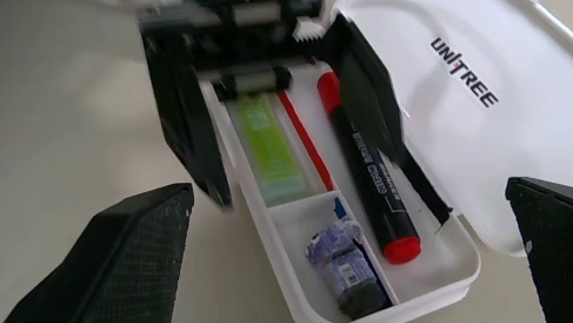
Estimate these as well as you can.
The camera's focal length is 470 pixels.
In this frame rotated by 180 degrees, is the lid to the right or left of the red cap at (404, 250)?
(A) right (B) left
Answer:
B
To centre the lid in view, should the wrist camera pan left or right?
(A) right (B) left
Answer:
A
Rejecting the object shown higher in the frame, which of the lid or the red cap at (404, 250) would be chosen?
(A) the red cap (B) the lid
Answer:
A
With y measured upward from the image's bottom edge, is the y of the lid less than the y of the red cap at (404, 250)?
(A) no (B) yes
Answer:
A
